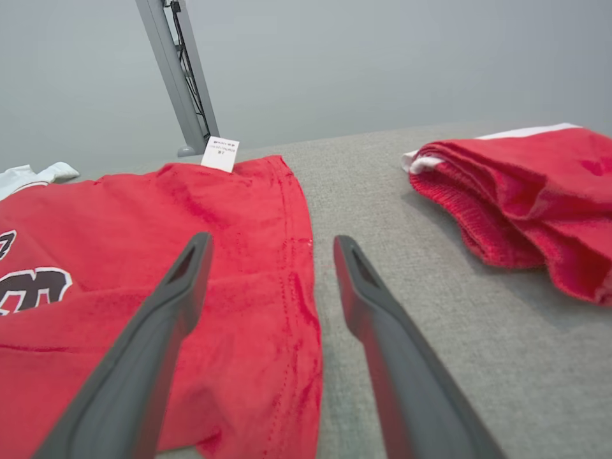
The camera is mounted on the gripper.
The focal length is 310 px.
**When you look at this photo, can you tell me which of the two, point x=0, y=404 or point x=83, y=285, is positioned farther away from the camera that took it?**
Point x=83, y=285.

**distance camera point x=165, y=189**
Approx. 9.4 in.

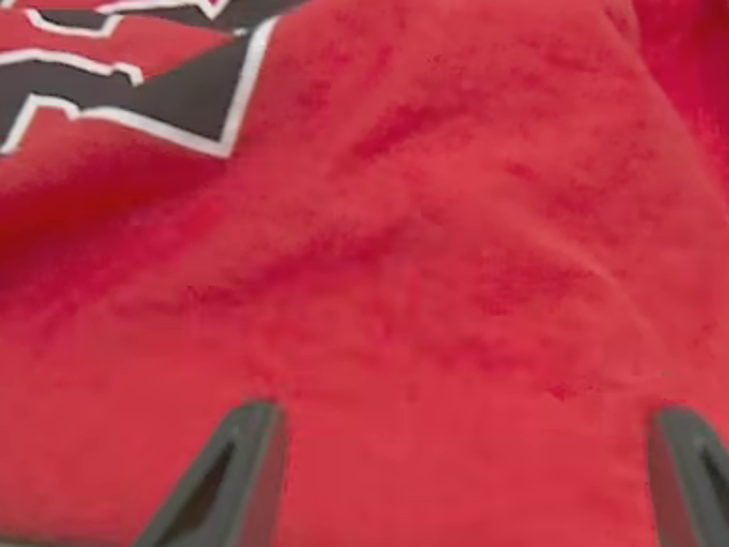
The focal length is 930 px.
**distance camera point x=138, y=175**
Approx. 6.7 in.

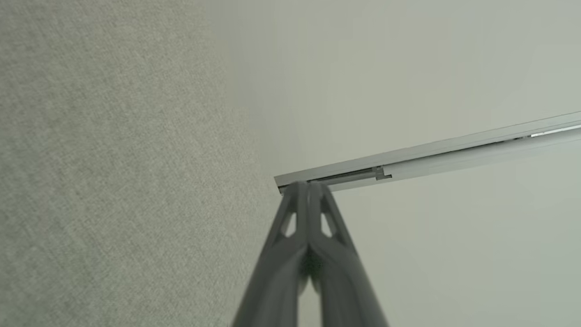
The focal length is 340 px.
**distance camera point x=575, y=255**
Approx. 26.4 in.

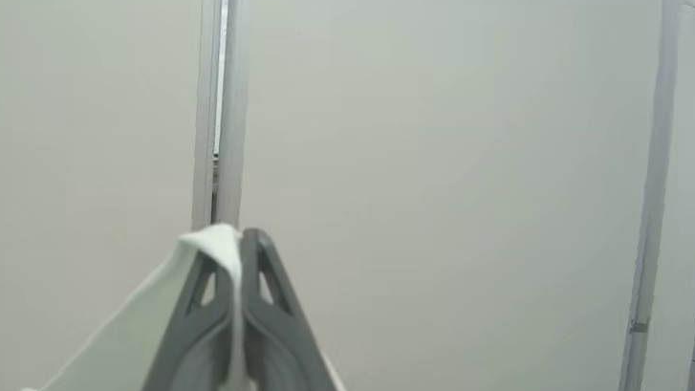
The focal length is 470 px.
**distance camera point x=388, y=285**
Approx. 33.4 in.

